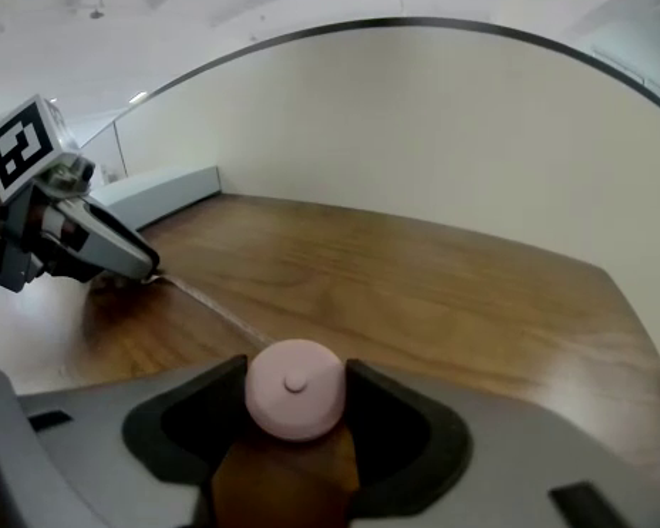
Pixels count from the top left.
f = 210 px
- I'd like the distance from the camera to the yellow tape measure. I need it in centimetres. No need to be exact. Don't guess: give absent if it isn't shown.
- absent
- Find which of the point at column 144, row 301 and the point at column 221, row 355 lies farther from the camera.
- the point at column 144, row 301
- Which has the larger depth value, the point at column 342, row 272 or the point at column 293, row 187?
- the point at column 293, row 187
